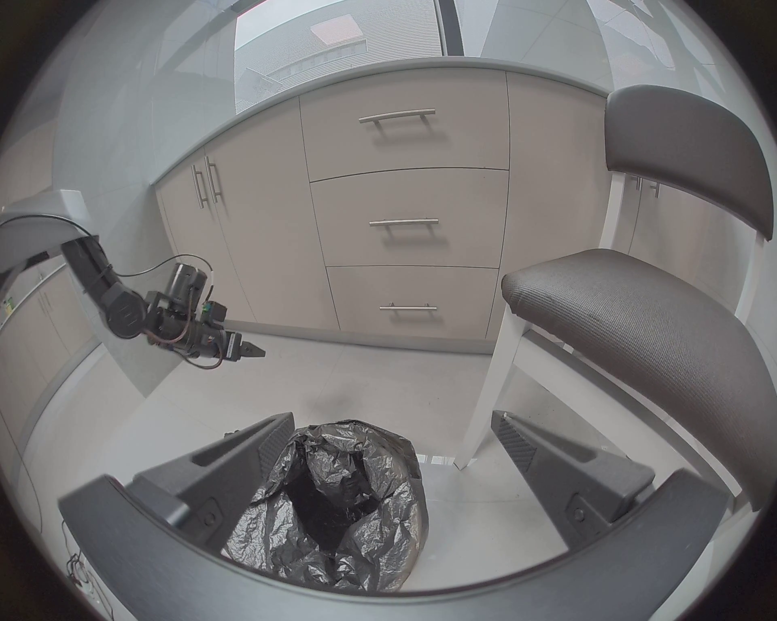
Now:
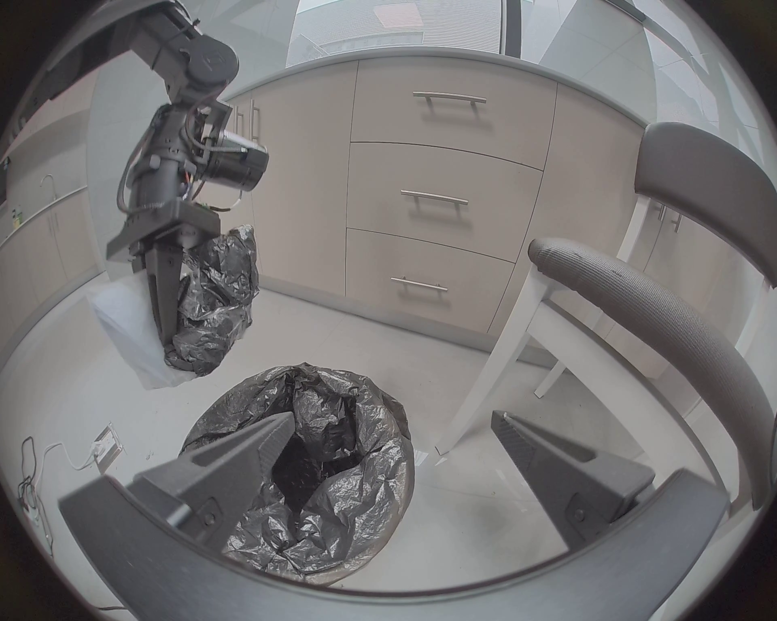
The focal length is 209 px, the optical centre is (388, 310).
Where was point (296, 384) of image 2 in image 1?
[306, 448]
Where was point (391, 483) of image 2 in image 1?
[406, 524]
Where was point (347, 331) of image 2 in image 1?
[349, 363]
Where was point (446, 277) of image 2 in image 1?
[433, 295]
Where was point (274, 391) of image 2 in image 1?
[289, 457]
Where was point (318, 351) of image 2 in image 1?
[324, 389]
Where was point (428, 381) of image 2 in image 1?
[437, 398]
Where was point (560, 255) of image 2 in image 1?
[532, 297]
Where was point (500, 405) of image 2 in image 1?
[512, 407]
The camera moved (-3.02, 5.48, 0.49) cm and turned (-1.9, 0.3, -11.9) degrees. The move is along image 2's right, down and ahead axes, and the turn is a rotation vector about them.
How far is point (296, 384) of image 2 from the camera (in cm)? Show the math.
Same point in image 1: (306, 448)
Lens distortion: too large to triangulate
Depth by eye ≈ 22.9 cm
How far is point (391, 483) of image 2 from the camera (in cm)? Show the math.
Same point in image 1: (406, 524)
Lens distortion: too large to triangulate
Depth by eye ≈ 15.7 cm
